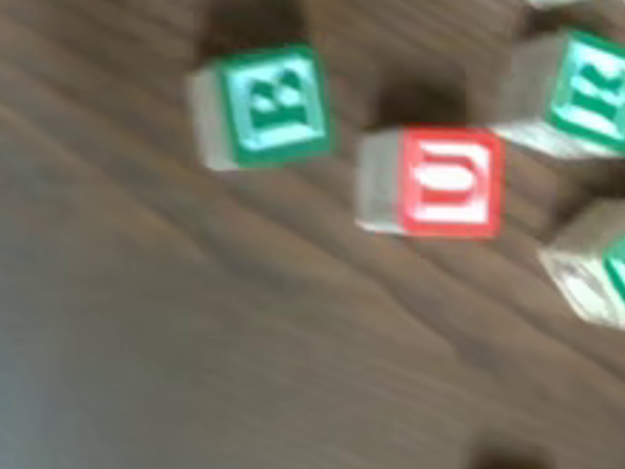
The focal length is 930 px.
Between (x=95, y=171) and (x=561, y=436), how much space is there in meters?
0.18

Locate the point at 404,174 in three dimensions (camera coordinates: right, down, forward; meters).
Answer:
(0.025, -0.017, 0.276)

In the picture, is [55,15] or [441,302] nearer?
[55,15]

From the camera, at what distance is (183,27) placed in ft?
0.92

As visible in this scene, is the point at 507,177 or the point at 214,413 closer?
the point at 214,413

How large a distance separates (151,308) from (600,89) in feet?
0.49

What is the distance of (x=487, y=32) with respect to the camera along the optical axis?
31.7 centimetres

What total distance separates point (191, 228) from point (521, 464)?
0.14m

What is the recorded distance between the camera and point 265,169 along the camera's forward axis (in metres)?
0.29

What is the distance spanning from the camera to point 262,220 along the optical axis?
292 mm

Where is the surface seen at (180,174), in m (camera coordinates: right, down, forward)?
(-0.041, -0.018, 0.282)

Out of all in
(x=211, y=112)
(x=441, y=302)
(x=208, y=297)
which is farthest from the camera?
(x=441, y=302)

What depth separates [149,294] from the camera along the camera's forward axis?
280mm

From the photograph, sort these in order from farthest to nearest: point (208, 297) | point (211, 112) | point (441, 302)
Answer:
point (441, 302)
point (208, 297)
point (211, 112)

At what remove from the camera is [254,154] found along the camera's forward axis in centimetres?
25.9

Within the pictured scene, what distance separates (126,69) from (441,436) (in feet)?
0.51

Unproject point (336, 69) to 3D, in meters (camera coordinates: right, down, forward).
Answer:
(0.006, -0.052, 0.299)

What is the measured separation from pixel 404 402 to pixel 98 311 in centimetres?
10.5

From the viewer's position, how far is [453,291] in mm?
317

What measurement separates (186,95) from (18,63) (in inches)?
2.04

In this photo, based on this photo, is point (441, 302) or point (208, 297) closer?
point (208, 297)

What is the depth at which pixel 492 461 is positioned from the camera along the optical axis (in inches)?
12.78

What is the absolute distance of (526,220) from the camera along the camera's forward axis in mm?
325
